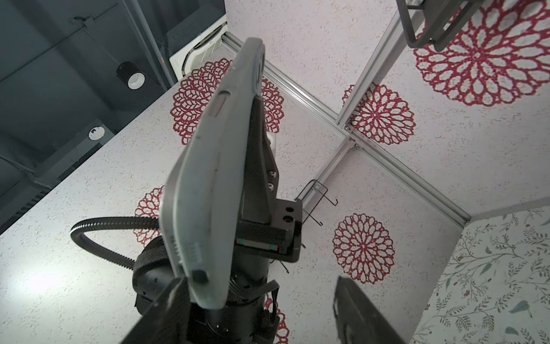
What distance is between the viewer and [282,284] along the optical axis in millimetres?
697

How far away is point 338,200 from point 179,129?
0.542m

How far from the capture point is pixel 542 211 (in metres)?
0.518

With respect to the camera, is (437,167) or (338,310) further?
(437,167)

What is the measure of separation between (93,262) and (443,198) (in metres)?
0.984

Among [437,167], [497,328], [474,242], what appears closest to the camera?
[497,328]

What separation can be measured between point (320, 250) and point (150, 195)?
0.508 meters

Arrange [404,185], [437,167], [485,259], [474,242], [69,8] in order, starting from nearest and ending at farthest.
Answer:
[485,259] < [474,242] < [437,167] < [404,185] < [69,8]

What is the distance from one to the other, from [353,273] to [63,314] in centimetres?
74.3

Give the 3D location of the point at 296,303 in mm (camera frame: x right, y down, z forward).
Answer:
(53, 310, 687)

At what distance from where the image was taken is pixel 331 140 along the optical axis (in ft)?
2.707

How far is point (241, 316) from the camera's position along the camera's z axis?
225 mm

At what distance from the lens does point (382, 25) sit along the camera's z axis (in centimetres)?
51.5

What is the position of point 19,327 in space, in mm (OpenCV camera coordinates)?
(-624, 351, 627)

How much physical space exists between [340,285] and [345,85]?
0.690 metres

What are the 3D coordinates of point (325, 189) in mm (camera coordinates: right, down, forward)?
(145, 44, 758)

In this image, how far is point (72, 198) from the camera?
72.2 centimetres

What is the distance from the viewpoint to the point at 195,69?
0.885m

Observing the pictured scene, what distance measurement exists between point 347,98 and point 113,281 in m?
0.788

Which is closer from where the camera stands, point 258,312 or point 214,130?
point 214,130

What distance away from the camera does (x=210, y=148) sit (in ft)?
0.281

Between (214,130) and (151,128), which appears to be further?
(151,128)

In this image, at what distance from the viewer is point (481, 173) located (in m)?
0.623
